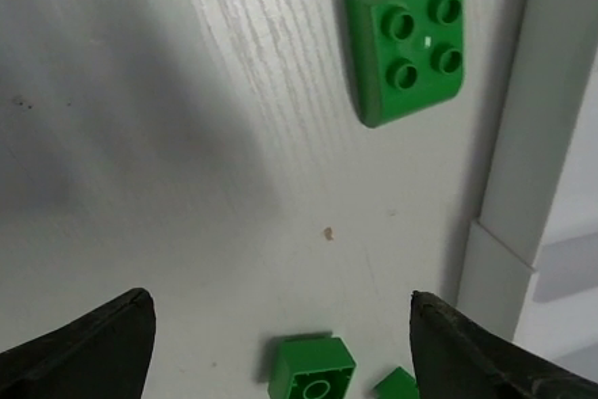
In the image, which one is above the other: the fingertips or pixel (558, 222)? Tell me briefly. Pixel (558, 222) appears above the fingertips in the image.
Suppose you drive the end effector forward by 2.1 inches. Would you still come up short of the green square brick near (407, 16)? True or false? True
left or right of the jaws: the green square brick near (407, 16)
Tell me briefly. Right, judging by the image.
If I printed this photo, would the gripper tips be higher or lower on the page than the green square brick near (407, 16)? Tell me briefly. The gripper tips are lower in the photo.
